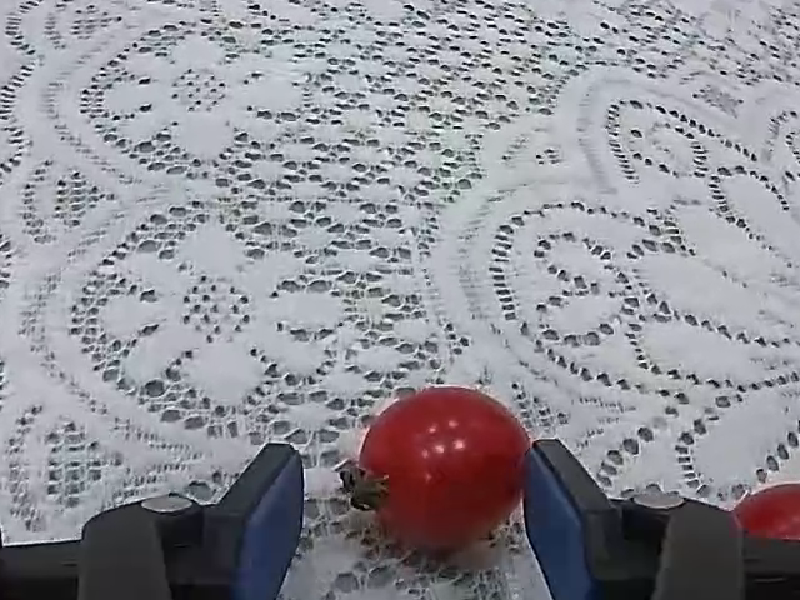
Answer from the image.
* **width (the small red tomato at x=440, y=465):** 3 cm
